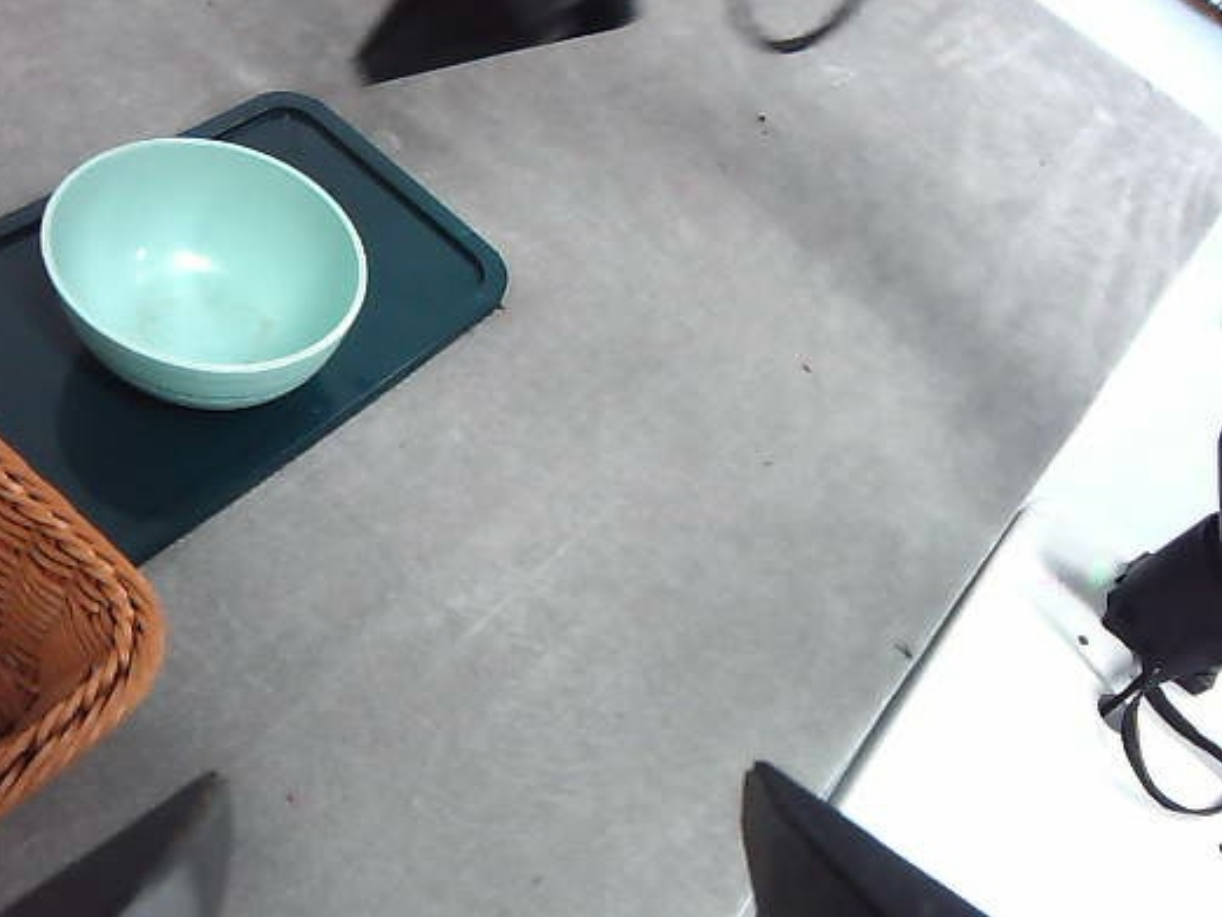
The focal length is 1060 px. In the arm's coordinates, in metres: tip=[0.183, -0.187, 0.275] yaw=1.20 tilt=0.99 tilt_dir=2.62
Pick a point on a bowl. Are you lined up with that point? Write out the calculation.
Bowl: at (205, 270)
Going straight down, the gripper lands: below the image
Offset right in the image ≈ -0.081 m
Offset up in the image ≈ 0.322 m
Image right, in the arm's axes = (cos(yaw), sin(yaw)) = (cos(1.20), sin(1.20)) = (0.362, 0.932)
Image up, in the arm's axes = (-sin(yaw), cos(yaw)) = (-0.932, 0.362)
Move = offset right · image right + offset up · image up = -0.081 · (0.362, 0.932) + 0.322 · (-0.932, 0.362) = (-0.329, 0.041) m
Target = tip + move = (0.183, -0.187) + (-0.329, 0.041) = (-0.146, -0.146) m
Distance to move = √((-0.329)² + 0.041²) = 0.332 m
Lined up (within 0.02 m)? 0.332 ≥ 0.02, so no
